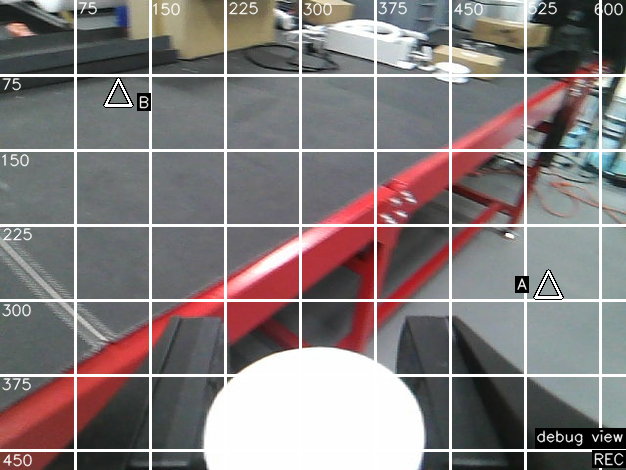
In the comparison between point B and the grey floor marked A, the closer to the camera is point B.
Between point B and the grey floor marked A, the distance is one thousand eight hundred seven millimetres.
